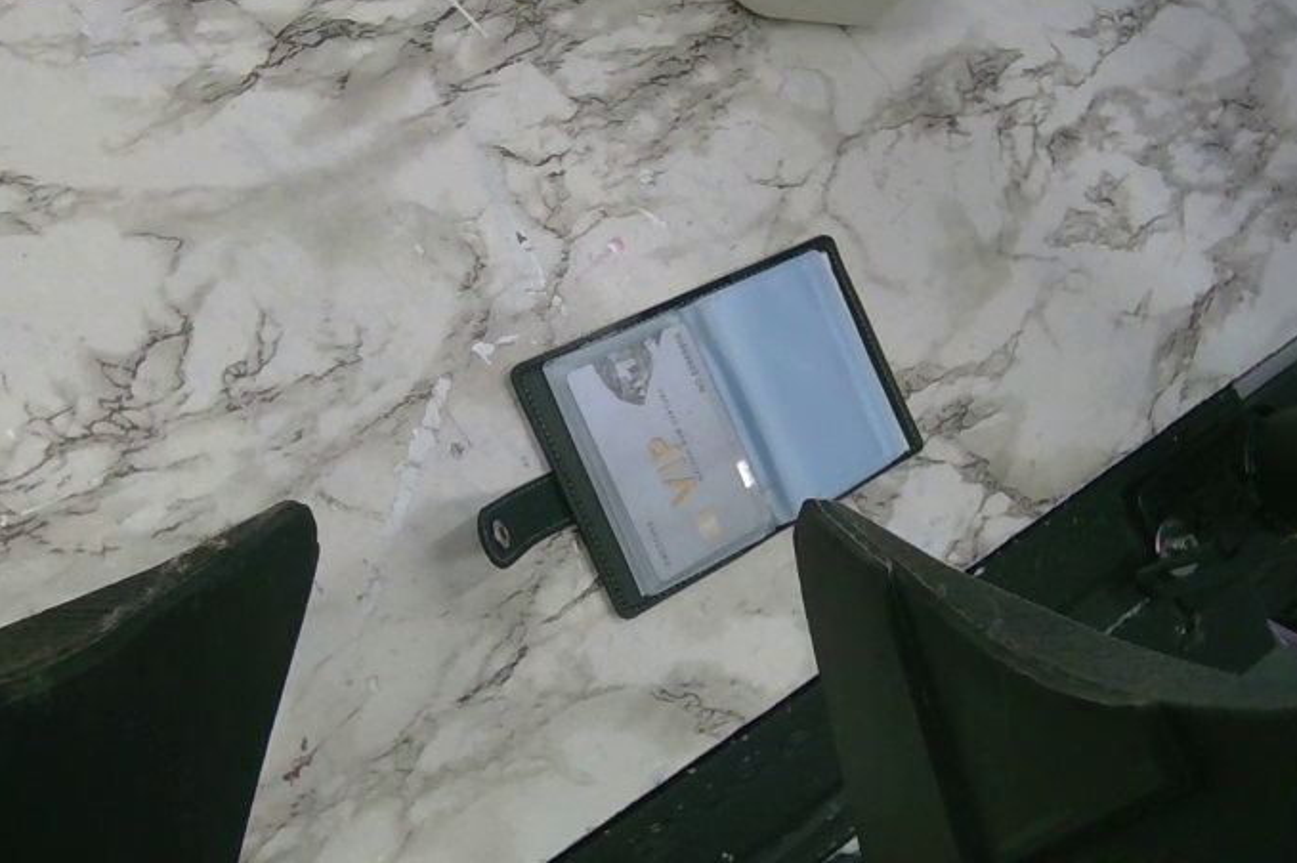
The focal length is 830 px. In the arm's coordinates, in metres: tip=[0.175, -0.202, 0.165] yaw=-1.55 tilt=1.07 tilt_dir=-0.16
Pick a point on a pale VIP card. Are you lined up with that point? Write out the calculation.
Pale VIP card: at (644, 396)
Going straight down, the gripper lands at: (433, 537)
Gap right in the image: about 0.076 m
Gap up in the image: about 0.053 m
Image right, in the arm's axes = (cos(yaw), sin(yaw)) = (cos(-1.55), sin(-1.55)) = (0.021, -1.000)
Image up, in the arm's axes = (-sin(yaw), cos(yaw)) = (1.000, 0.021)
Move = gap right * image right + gap up * image up = 0.076 * (0.021, -1.000) + 0.053 * (1.000, 0.021) = (0.055, -0.075) m
New position = tip + move = (0.175, -0.202) + (0.055, -0.075) = (0.230, -0.277) m
Length of the move = sqrt(0.055^2 + (-0.075)^2) = 0.093 m
Lined up (within 0.02 m)? 0.093 >= 0.02, so no
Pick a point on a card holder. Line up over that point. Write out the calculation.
Card holder: at (719, 413)
Going straight down, the gripper lands at: (433, 537)
Gap right in the image: about 0.108 m
Gap up in the image: about 0.049 m
Image right, in the arm's axes = (cos(yaw), sin(yaw)) = (cos(-1.55), sin(-1.55)) = (0.021, -1.000)
Image up, in the arm's axes = (-sin(yaw), cos(yaw)) = (1.000, 0.021)
Move = gap right * image right + gap up * image up = 0.108 * (0.021, -1.000) + 0.049 * (1.000, 0.021) = (0.051, -0.107) m
New position = tip + move = (0.175, -0.202) + (0.051, -0.107) = (0.226, -0.309) m
Length of the move = sqrt(0.051^2 + (-0.107)^2) = 0.119 m
Already lined up (within 0.02 m)? 0.119 >= 0.02, so no
